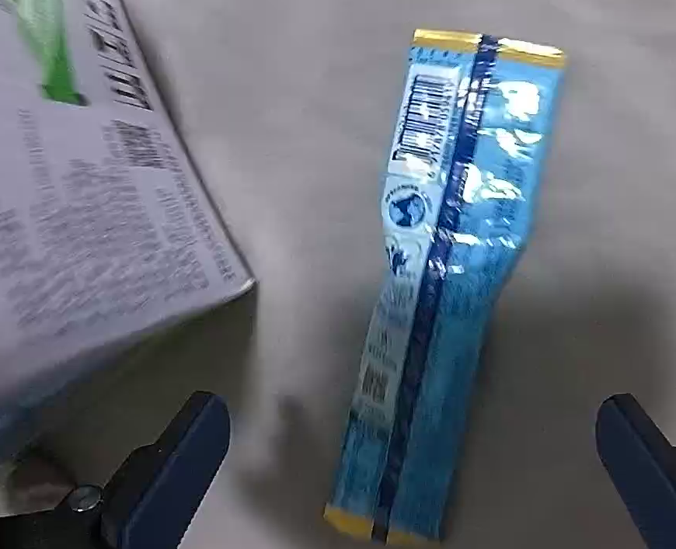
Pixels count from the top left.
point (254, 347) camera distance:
157 millimetres
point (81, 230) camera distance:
94 millimetres
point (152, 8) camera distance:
153 millimetres
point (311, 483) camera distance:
158 millimetres
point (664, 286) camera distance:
113 millimetres
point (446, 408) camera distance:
131 millimetres
